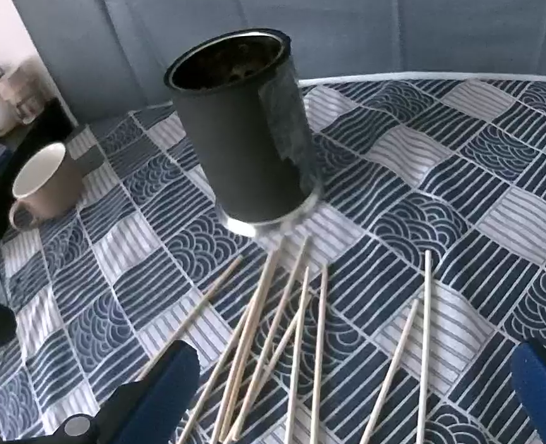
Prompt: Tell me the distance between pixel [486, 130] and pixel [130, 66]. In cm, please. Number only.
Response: 52

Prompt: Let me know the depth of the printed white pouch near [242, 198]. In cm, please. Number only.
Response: Not in view.

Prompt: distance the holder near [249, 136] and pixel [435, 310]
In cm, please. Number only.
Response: 20

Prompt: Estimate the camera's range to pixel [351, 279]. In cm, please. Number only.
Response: 32

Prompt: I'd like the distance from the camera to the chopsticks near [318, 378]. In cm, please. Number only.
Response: 28

